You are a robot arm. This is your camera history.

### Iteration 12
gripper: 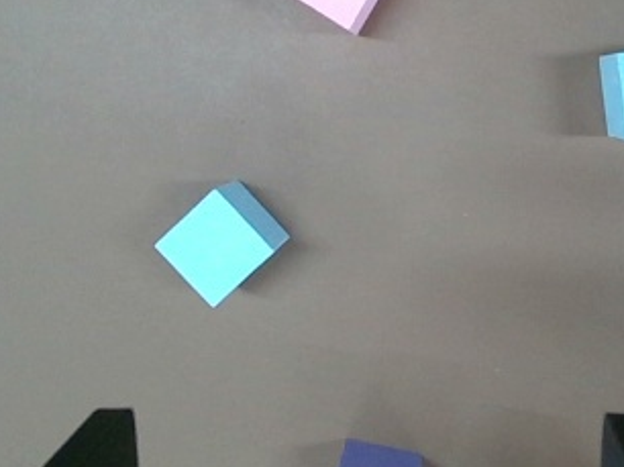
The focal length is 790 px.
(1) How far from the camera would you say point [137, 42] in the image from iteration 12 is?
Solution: 60.7cm

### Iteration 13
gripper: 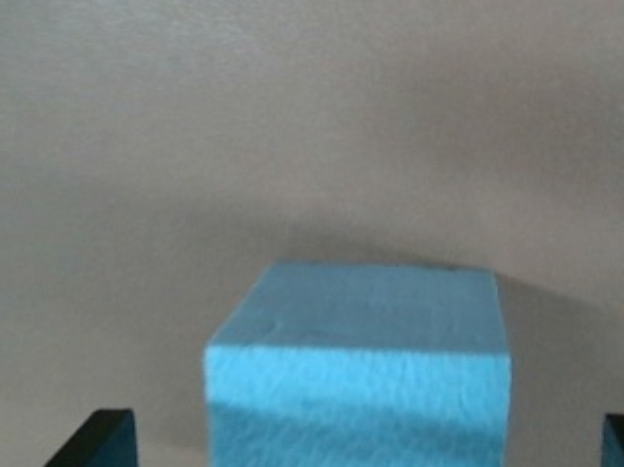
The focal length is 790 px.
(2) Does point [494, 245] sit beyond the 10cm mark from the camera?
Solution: yes

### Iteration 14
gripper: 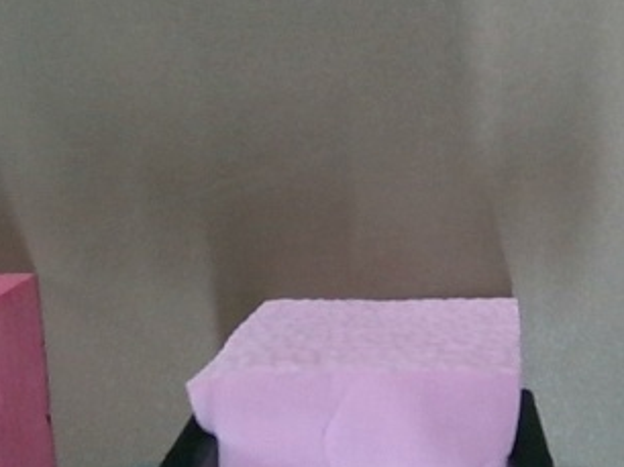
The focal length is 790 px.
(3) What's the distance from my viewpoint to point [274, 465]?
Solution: 14.1cm

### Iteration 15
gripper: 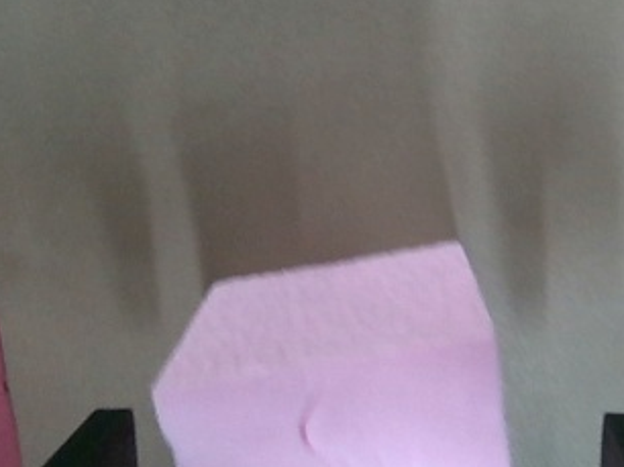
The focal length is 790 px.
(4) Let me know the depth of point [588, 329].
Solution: 18.9cm
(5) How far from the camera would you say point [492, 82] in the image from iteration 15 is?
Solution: 17.7cm
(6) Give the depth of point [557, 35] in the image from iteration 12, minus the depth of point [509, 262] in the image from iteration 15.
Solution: 36.8cm
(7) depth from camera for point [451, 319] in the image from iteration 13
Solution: 17.1cm
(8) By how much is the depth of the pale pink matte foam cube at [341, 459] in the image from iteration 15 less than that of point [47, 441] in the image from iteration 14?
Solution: 7.2cm
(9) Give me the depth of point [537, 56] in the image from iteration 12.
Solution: 56.0cm
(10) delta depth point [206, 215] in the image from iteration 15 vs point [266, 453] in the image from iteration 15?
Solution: 5.6cm
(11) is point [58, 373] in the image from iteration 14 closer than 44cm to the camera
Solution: yes
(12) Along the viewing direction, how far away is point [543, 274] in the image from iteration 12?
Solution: 58.7cm
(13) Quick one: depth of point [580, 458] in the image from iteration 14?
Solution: 19.2cm
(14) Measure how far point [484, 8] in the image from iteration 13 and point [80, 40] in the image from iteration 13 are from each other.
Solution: 10.6cm
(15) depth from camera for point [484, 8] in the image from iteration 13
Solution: 19.4cm
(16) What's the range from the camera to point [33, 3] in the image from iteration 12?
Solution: 61.5cm
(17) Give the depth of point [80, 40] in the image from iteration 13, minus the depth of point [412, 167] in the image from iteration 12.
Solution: -37.6cm
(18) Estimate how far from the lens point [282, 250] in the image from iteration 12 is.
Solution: 61.7cm
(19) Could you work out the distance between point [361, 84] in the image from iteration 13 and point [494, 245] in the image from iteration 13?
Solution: 5.5cm
